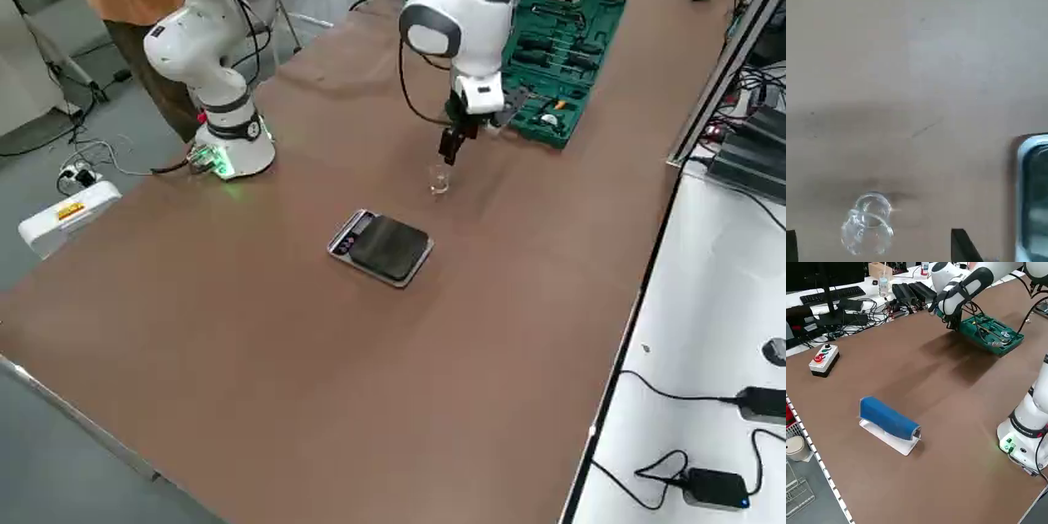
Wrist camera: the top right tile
1. If the hand keeps moving straight where it points, how far until the fingertips are level with the cup near [868, 225]?
6.1 inches
2. Sighting down the gripper, is the cup near [868, 225] within 2 inches of that line?
No
